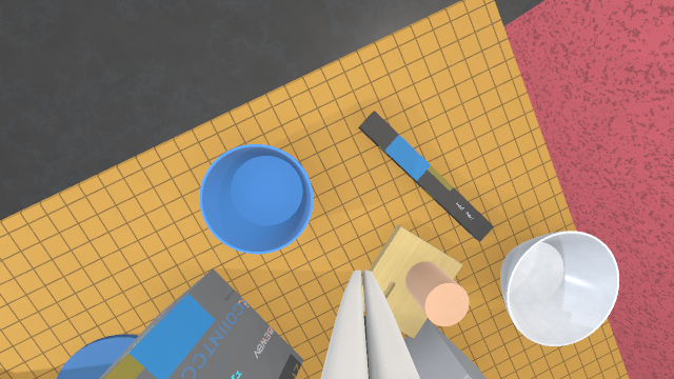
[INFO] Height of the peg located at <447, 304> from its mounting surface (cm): 4.0 centimetres
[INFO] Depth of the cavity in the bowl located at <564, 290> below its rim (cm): 3.1 centimetres
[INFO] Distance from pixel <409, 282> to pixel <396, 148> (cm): 10.5 centimetres
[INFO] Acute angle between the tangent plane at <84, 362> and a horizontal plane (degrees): 0°
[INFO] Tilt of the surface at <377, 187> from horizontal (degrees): 0°
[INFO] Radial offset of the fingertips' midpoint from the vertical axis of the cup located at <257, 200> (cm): 5.9 centimetres
